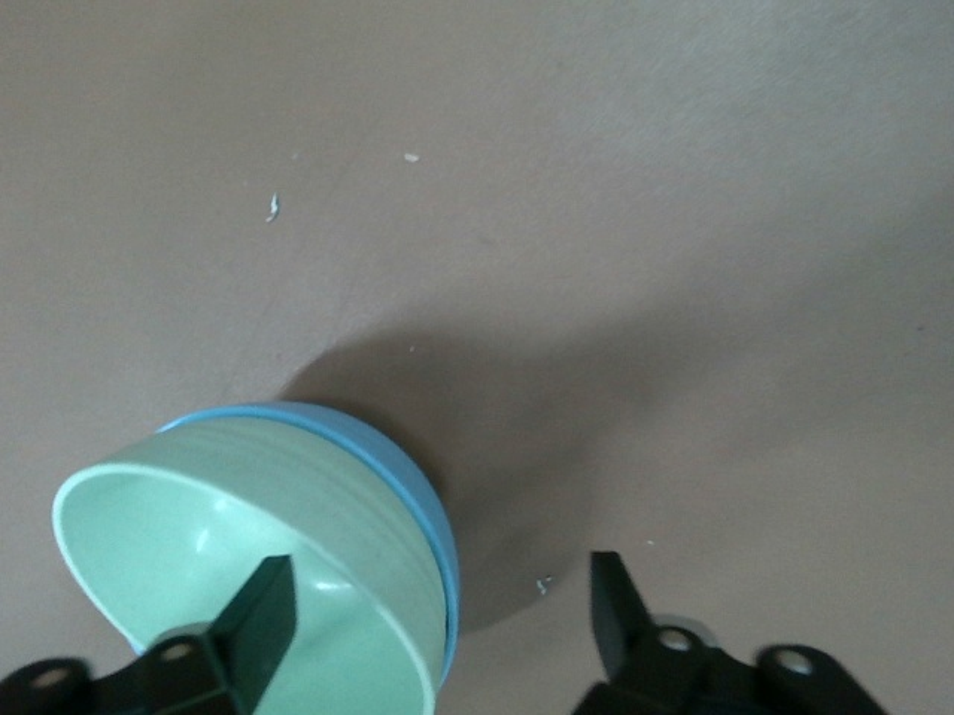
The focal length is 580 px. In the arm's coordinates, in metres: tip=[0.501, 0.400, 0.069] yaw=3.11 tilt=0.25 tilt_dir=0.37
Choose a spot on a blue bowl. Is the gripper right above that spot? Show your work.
Blue bowl: at (410, 483)
Spot straight below the gripper: (442, 569)
Error right in the picture ≈ -0.015 m
Error up in the picture ≈ 0.019 m
Picture right, in the arm's axes = (cos(yaw), sin(yaw)) = (cos(3.11), sin(3.11)) = (-1.000, 0.032)
Picture up, in the arm's axes = (-sin(yaw), cos(yaw)) = (-0.032, -1.000)
Move = error right × picture right + error up × picture up = -0.015 × (-1.000, 0.032) + 0.019 × (-0.032, -1.000) = (0.014, -0.019) m
Goal = tip + move = (0.501, 0.400) + (0.014, -0.019) = (0.515, 0.381) m
Length of the move = √(0.014² + (-0.019)²) = 0.024 m
Lined up (within 0.02 m)? 0.024 ≥ 0.02, so no
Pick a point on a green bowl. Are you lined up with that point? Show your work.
Green bowl: at (225, 553)
Spot straight below the gripper: (442, 569)
Error right in the picture ≈ -0.097 m
Error up in the picture ≈ -0.025 m (measured parallel to the ground, though from here the point appears above the landing spot)
Picture right, in the arm's axes = (cos(yaw), sin(yaw)) = (cos(3.11), sin(3.11)) = (-1.000, 0.032)
Picture up, in the arm's axes = (-sin(yaw), cos(yaw)) = (-0.032, -1.000)
Move = error right × picture right + error up × picture up = -0.097 × (-1.000, 0.032) + (-0.025) × (-0.032, -1.000) = (0.098, 0.022) m
Goal = tip + move = (0.501, 0.400) + (0.098, 0.022) = (0.599, 0.422) m
Length of the move = √(0.098² + 0.022²) = 0.100 m
Lined up (within 0.02 m)? 0.100 ≥ 0.02, so no
